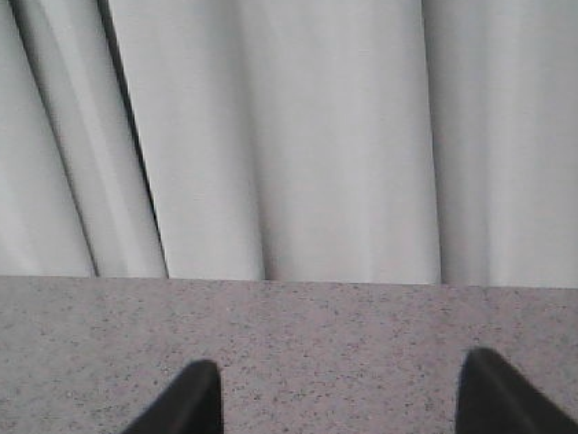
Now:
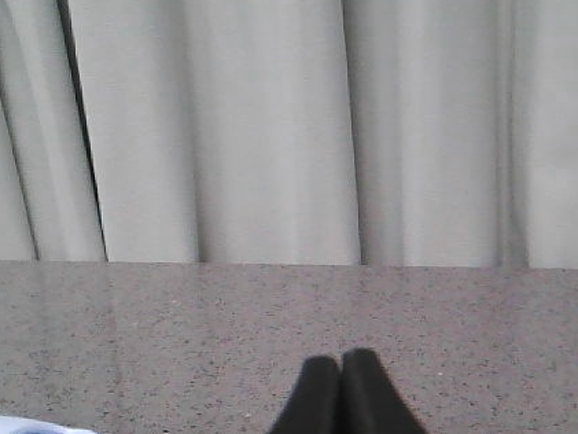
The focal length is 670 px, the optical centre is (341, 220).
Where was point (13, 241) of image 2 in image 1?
[69, 256]
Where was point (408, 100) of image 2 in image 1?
[499, 105]
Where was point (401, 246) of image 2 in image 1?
[487, 262]
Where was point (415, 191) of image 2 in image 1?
[505, 205]
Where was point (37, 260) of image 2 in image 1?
[96, 277]
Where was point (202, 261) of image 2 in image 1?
[268, 279]
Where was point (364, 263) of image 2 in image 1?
[445, 281]
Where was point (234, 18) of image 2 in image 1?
[296, 13]
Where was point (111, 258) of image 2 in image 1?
[172, 274]
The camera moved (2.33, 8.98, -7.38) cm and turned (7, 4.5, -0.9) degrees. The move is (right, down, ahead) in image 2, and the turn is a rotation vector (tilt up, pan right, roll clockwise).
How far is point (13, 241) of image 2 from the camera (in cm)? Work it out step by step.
Same point in image 1: (69, 256)
Lens distortion: small
With the camera's turn undone = (69, 256) rotated by (-7, -4.5, 0.9) degrees = (0, 337)
Shift in y = 337 - 241 = 96 px
Pixels from centre = 337 - 220 = 117 px
Depth = (focal length * move down - pixels from centre * move ahead) / shift = (670 * 8.98 - 117 * (-7.38)) / 96 = (6016.6 - (-863.46)) / 96 = 6880.06 / 96 = 71.7 cm
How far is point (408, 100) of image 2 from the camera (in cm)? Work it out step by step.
Same point in image 1: (499, 105)
Lens distortion: small
With the camera's turn undone = (499, 105) rotated by (-7, -4.5, 0.9) degrees = (444, 191)
Shift in y = 191 - 100 = 91 px
Pixels from centre = 191 - 220 = -29 px
Depth = (focal length * move down - pixels from centre * move ahead) / shift = (670 * 8.98 - (-29) * (-7.38)) / 91 = (6016.6 - 214.02) / 91 = 5802.58 / 91 = 63.8 cm
